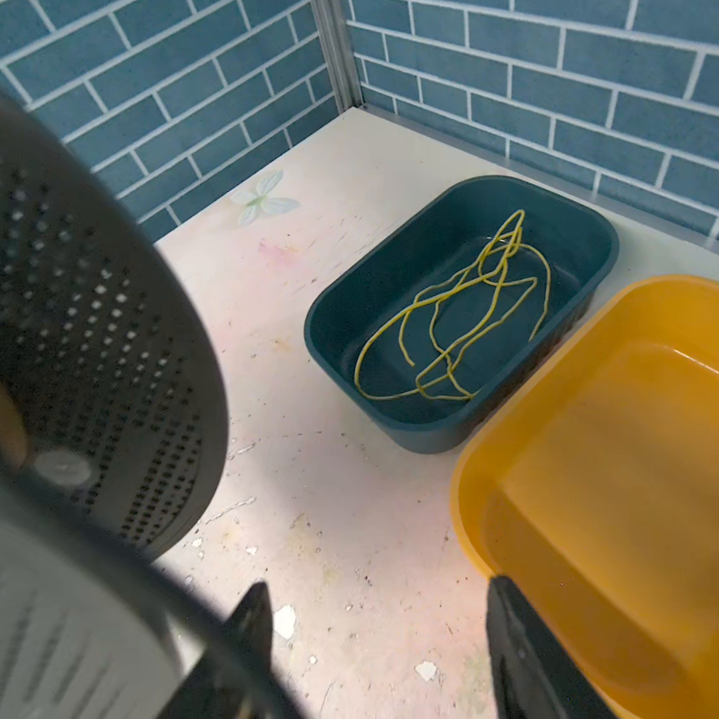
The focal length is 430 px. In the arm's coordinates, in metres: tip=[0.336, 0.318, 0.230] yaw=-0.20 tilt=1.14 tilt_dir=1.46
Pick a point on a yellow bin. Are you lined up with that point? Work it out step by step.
Yellow bin: pixel (468, 505)
Where the gripper would land, going straight down: (442, 675)
Offset right in the picture: about 0.028 m
Offset up in the picture: about 0.078 m
Picture right, in the arm's axes = (cos(yaw), sin(yaw)) = (cos(-0.20), sin(-0.20)) = (0.980, -0.199)
Picture up, in the arm's axes = (-sin(yaw), cos(yaw)) = (0.199, 0.980)
Move = offset right * picture right + offset up * picture up = 0.028 * (0.980, -0.199) + 0.078 * (0.199, 0.980) = (0.043, 0.071) m
New position = tip + move = (0.336, 0.318) + (0.043, 0.071) = (0.379, 0.389) m
Length of the move = sqrt(0.043^2 + 0.071^2) = 0.083 m
Lined up (within 0.02 m)? 0.083 >= 0.02, so no
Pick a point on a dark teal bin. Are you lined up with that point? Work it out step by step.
Dark teal bin: pixel (606, 239)
Where the gripper would land, going straight down: (442, 675)
Offset right in the picture: about 0.162 m
Offset up in the picture: about 0.257 m
Picture right, in the arm's axes = (cos(yaw), sin(yaw)) = (cos(-0.20), sin(-0.20)) = (0.980, -0.199)
Picture up, in the arm's axes = (-sin(yaw), cos(yaw)) = (0.199, 0.980)
Move = offset right * picture right + offset up * picture up = 0.162 * (0.980, -0.199) + 0.257 * (0.199, 0.980) = (0.210, 0.220) m
New position = tip + move = (0.336, 0.318) + (0.210, 0.220) = (0.546, 0.538) m
Length of the move = sqrt(0.210^2 + 0.220^2) = 0.304 m
Lined up (within 0.02 m)? 0.304 >= 0.02, so no
